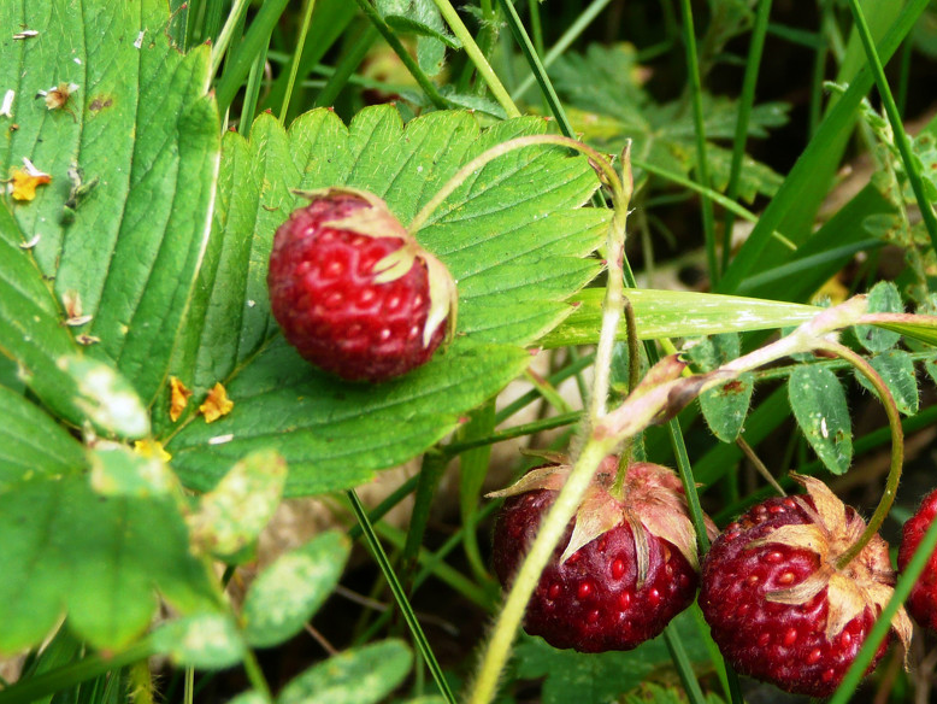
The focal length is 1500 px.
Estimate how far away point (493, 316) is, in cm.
9.5
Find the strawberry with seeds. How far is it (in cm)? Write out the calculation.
Location: (796, 590)
Endpoints: (773, 682), (825, 486)
Span in the image = √((825 − 773)² + (682 − 486)²) = 203 px
Real span ≈ 1.3 cm
Depth = focal length × real span ÷ span in the image = 1500 × 1.3 ÷ 203 = 9.6 cm
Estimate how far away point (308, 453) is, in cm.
8.8
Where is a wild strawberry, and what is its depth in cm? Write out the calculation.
Location: (603, 556)
Endpoints: (493, 546), (695, 564)
Span in the image = √((695 − 493)² + (564 − 546)²) = 203 px
Real span ≈ 1.4 cm
Depth = focal length × real span ÷ span in the image = 1500 × 1.4 ÷ 203 = 10.3 cm
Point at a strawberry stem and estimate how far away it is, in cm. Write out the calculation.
Location: (894, 456)
Endpoints: (865, 357), (871, 543)
Span in the image = √((871 − 865)² + (543 − 357)²) = 186 px
Real span ≈ 1.2 cm
Depth = focal length × real span ÷ span in the image = 1500 × 1.2 ÷ 186 = 9.7 cm
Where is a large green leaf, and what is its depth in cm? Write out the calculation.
Location: (467, 233)
Endpoints: (172, 445), (567, 151)
Span in the image = √((567 − 172)² + (445 − 151)²) = 492 px
Real span ≈ 3.1 cm
Depth = focal length × real span ÷ span in the image = 1500 × 3.1 ÷ 492 = 9.5 cm
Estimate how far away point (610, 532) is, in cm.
10.0
